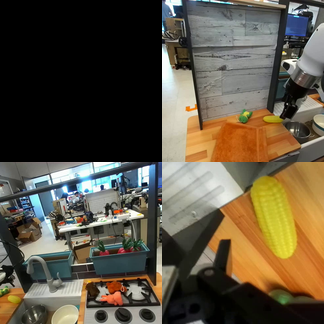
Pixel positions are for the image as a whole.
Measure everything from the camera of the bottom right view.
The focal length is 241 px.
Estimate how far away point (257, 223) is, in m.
0.260
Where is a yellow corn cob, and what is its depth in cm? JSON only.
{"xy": [274, 216], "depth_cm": 22.1}
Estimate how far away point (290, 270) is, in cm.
28.8
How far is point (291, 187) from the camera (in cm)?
23.2
